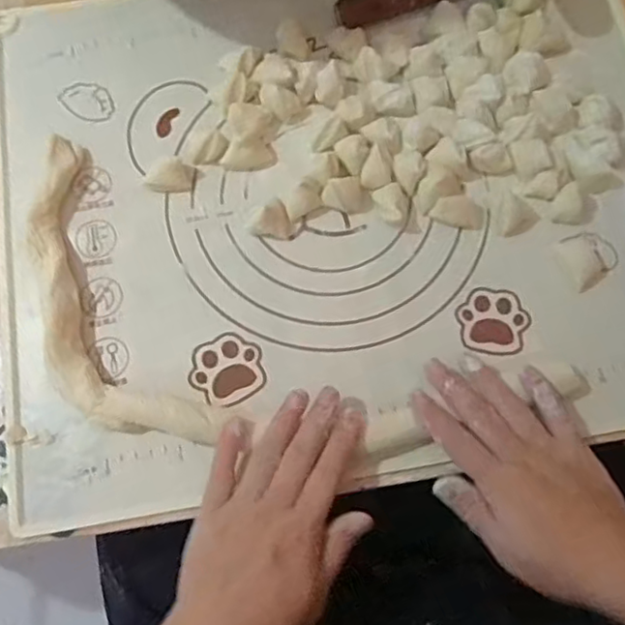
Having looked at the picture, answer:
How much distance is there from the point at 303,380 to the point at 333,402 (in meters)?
0.034

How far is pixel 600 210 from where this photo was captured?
1.525 ft

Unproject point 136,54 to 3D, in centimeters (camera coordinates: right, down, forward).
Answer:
(-13.8, -20.3, 50.2)

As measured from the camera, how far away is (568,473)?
1.249ft

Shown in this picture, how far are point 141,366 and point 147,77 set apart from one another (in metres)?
0.228

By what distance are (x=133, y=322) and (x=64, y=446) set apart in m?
0.093

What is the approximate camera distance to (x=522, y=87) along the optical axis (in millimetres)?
472

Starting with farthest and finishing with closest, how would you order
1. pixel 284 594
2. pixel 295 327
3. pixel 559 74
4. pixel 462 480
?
pixel 559 74 → pixel 295 327 → pixel 462 480 → pixel 284 594

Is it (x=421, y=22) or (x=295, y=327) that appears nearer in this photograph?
(x=295, y=327)

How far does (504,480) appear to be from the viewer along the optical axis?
385 mm

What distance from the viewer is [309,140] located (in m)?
0.479

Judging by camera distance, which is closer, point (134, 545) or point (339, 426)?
point (339, 426)

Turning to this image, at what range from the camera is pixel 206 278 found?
1.479 feet

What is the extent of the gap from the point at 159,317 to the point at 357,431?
16.0 cm

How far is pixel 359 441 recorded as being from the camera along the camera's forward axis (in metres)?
0.393

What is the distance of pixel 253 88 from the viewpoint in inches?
19.01

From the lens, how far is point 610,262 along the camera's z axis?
1.490ft

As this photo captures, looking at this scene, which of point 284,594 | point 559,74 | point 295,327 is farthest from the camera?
point 559,74

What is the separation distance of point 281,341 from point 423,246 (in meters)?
0.123

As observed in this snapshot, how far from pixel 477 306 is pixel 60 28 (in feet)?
1.282

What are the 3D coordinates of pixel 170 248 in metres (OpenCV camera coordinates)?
(-0.102, -0.046, 0.457)

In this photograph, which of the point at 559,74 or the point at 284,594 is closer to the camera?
the point at 284,594

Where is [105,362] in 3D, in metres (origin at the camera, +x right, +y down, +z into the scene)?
(-0.140, 0.034, 0.433)
